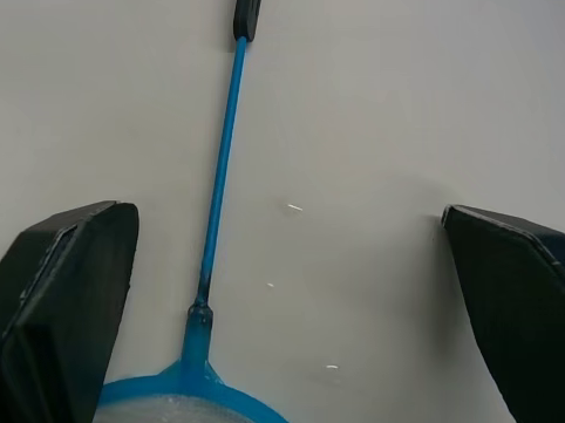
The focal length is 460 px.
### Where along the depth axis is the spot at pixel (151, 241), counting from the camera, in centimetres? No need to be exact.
10

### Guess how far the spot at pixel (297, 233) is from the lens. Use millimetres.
102

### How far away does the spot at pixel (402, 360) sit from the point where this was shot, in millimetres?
94

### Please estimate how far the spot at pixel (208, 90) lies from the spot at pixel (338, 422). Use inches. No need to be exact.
3

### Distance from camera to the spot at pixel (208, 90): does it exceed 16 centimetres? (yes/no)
No

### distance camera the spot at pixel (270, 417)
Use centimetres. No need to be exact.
9

